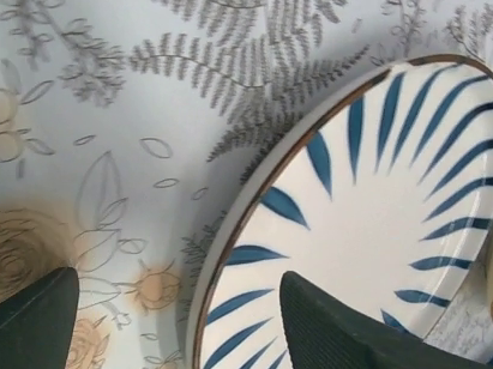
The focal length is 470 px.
Is the tool tip left of the striped plate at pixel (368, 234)?
yes
How far ahead along the tool axis is the striped plate from the TCP in cm?
Close to 6.0 cm.
